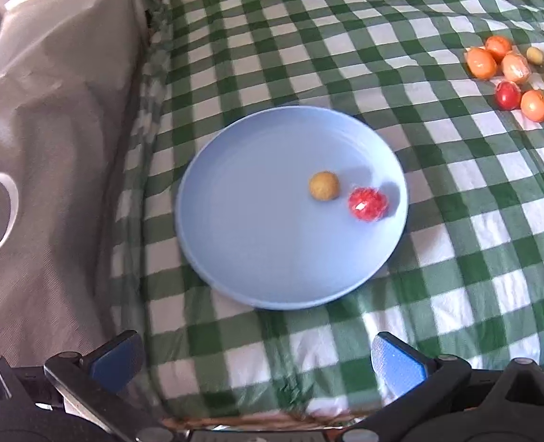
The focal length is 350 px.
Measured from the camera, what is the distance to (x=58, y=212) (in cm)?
24.0

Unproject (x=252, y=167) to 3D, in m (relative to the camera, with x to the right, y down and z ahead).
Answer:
(-0.018, -0.051, 0.332)

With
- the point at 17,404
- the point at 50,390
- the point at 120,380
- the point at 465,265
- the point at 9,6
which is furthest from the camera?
the point at 9,6

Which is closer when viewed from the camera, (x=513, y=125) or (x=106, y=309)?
(x=106, y=309)

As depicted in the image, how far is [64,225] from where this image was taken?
242mm

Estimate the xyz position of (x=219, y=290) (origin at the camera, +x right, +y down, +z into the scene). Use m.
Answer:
(-0.044, 0.058, 0.289)

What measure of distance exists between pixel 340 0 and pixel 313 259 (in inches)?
16.12

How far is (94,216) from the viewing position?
0.972 feet

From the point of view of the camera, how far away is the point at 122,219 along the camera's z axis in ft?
1.029

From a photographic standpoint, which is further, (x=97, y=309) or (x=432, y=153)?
(x=432, y=153)

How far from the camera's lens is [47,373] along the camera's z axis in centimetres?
7.5

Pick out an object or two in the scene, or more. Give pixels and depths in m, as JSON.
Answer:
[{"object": "small tan fruit", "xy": [323, 186], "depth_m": 0.296}, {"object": "light blue plate", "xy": [250, 237], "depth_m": 0.301}, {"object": "red fruit", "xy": [368, 204], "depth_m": 0.277}]

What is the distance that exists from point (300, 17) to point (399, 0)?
0.158m

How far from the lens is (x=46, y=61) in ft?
0.917

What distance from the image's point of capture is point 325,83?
1.242 feet

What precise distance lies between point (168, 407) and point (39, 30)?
429mm

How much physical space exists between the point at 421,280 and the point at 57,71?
0.392 m

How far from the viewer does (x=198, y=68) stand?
430mm
